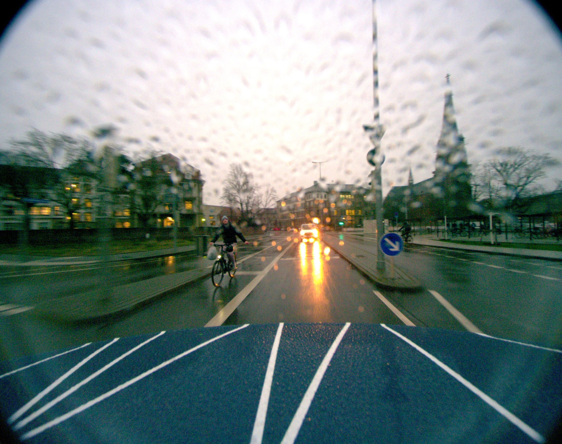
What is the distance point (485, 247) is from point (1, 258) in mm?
30972

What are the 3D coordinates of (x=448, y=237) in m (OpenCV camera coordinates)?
(20.25, 1.66, 23.95)

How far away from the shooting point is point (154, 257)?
12963mm

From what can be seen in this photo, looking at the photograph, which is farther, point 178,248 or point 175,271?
point 178,248

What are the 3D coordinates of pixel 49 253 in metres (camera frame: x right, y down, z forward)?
(-16.51, 2.06, 14.03)

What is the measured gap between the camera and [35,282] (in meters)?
7.04

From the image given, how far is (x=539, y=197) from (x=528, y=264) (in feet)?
204

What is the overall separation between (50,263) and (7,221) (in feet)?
248

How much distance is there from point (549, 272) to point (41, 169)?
37.5 metres

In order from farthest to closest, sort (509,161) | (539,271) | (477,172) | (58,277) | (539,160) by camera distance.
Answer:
(477,172) → (509,161) → (539,160) → (58,277) → (539,271)

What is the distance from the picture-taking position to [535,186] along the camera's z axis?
46566 millimetres

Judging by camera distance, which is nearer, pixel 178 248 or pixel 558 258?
pixel 558 258

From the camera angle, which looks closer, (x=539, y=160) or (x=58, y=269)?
(x=58, y=269)

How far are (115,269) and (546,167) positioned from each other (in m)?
78.2

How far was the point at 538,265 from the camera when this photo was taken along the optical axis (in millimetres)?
7503

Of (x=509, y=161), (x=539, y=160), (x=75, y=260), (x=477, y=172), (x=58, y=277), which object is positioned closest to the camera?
(x=58, y=277)

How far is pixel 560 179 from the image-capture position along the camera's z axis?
146 ft

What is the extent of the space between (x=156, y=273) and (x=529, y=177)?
81.5 metres

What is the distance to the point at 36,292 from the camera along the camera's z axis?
5.80 m

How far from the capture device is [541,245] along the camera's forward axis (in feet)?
51.8

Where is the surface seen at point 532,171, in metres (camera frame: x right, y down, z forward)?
(57.94, -12.16, 45.58)

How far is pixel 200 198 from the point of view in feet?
182

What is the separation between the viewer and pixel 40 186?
72.0 ft
